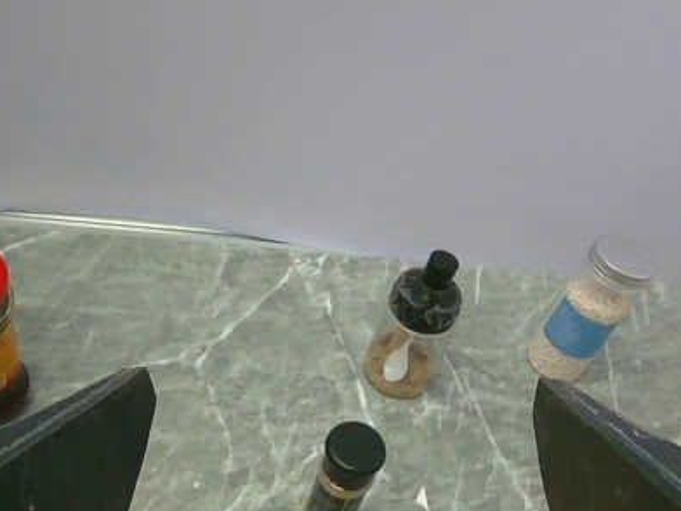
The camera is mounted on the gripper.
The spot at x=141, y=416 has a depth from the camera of 142 mm.
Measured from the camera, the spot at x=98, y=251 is 665 mm away.
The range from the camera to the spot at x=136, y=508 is 483 mm.
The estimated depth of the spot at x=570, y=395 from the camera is 123 mm.
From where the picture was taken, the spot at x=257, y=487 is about 515 mm away.
